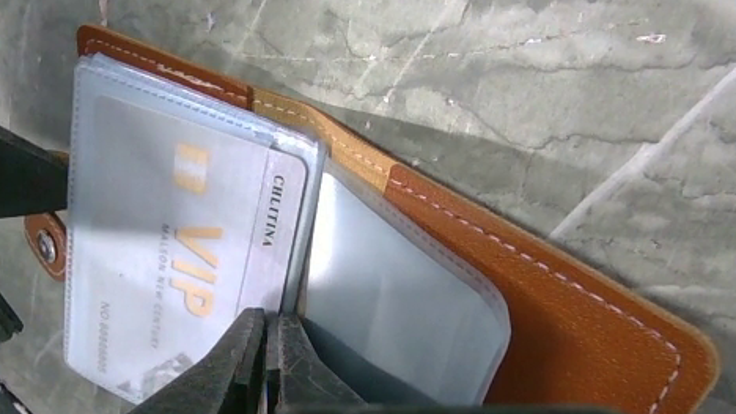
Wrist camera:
does the gripper need to shift right to line up with the pale VIP card at column 181, row 221
no
Along the gripper's pointing direction, how far is the fingertip plane from the pale VIP card at column 181, row 221?
roughly 1.5cm
